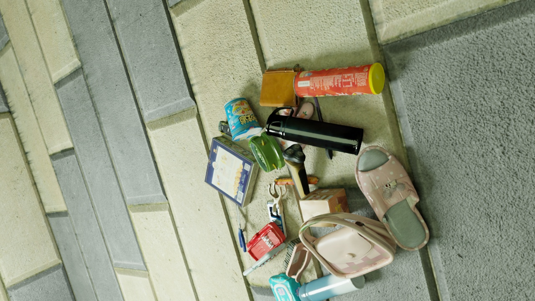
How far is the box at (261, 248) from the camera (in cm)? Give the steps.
Edge pixels: (242, 274), (285, 237)
True size across the view ≈ 18.0 cm
Size in pixels = √((285 − 242)² + (274 − 237)²) = 57 px
Focal length ≈ 380 px
Distance from the camera = focal length × true size ÷ size in pixels = 380 × 18.0 ÷ 57 = 120.0 cm
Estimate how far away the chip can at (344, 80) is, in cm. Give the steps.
Edge pixels: (294, 87), (384, 77)
True size across the view ≈ 22.3 cm
Size in pixels = √((384 − 294)² + (87 − 77)²) = 91 px
Distance from the camera = focal length × true size ÷ size in pixels = 380 × 22.3 ÷ 91 = 93.1 cm
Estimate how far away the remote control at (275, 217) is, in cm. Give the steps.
Edge pixels: (268, 200), (286, 235)
True size across the view ≈ 12.3 cm
Size in pixels = √((286 − 268)² + (235 − 200)²) = 39 px
Distance from the camera = focal length × true size ÷ size in pixels = 380 × 12.3 ÷ 39 = 119.8 cm
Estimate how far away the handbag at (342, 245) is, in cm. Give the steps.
Edge pixels: (301, 242), (396, 242)
True size across the view ≈ 23.7 cm
Size in pixels = 396 − 301 = 95 px
Distance from the camera = focal length × true size ÷ size in pixels = 380 × 23.7 ÷ 95 = 94.8 cm
